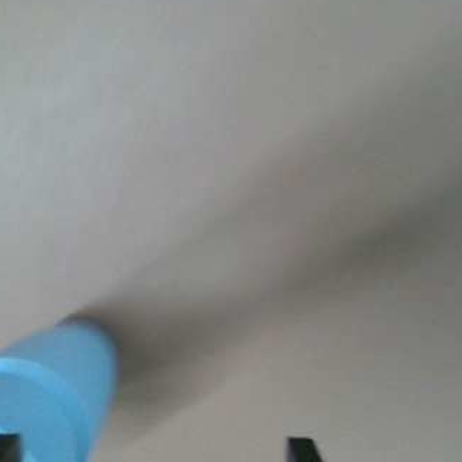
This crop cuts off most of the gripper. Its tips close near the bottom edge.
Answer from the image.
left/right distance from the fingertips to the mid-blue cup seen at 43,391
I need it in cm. 5.9 cm to the left.
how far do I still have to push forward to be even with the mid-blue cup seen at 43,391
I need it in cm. Estimated 9.4 cm.
